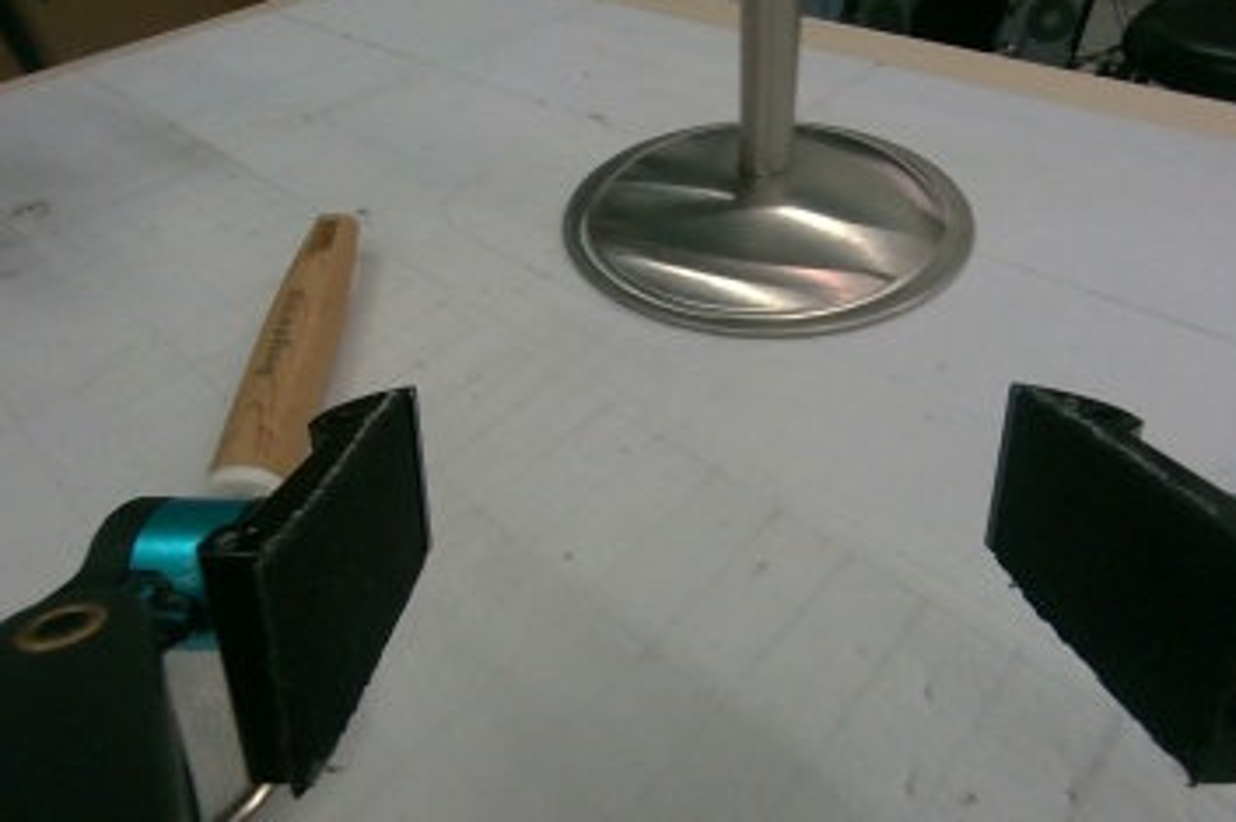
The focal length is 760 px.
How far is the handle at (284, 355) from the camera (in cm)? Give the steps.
True span ≈ 2.1 cm
Opposite edges: (257, 345), (329, 372)
Apparent span = √((329 − 257)² + (372 − 345)²) = 77 px
Distance from the camera = focal length × true span ÷ apparent span = 760 × 2.1 ÷ 77 = 20.7 cm
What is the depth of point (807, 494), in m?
0.187
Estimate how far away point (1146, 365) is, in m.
0.211
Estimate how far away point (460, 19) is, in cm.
48.3
